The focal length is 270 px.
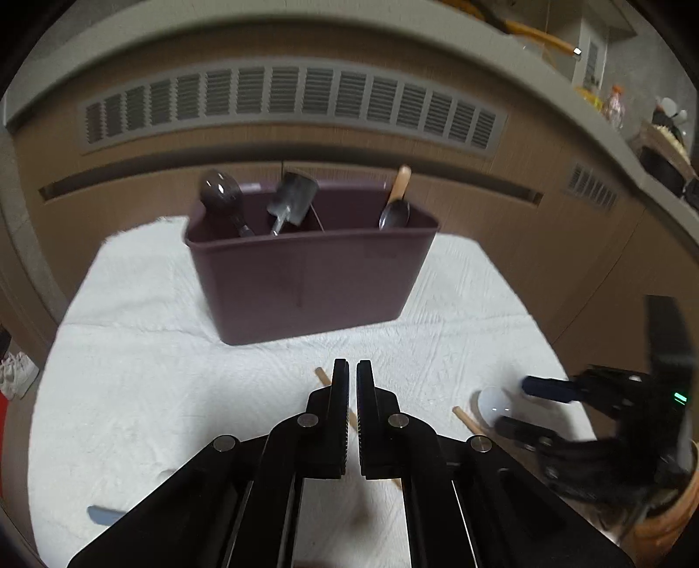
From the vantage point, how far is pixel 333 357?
0.732 feet

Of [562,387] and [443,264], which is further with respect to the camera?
[443,264]

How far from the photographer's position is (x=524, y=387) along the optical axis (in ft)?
0.630

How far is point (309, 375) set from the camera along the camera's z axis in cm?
20.8

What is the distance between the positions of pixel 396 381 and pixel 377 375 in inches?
0.64

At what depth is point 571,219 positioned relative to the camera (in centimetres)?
42.1

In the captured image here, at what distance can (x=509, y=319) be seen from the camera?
292 millimetres

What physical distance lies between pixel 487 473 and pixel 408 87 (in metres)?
0.348

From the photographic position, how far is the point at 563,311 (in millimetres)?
692

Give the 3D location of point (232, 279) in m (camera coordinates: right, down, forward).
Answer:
(-0.078, -0.011, 0.165)

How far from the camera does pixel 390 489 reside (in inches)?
5.90

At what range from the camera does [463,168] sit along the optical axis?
13.10 inches

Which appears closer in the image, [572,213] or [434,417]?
[434,417]

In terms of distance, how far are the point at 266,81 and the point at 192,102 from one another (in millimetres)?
89

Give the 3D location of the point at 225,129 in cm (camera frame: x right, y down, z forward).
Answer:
(-14.4, -19.0, 24.1)

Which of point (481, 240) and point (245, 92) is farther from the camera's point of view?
point (481, 240)

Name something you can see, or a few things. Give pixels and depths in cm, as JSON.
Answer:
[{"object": "dark ladle", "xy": [220, 190], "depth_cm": 18.6}, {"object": "dark spatula", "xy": [292, 192], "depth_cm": 20.2}, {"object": "wooden-handled spoon", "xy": [395, 210], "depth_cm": 23.5}, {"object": "white towel", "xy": [153, 372], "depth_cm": 17.6}, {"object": "maroon caddy", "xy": [306, 280], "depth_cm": 18.8}]

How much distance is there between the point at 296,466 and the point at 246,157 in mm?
329
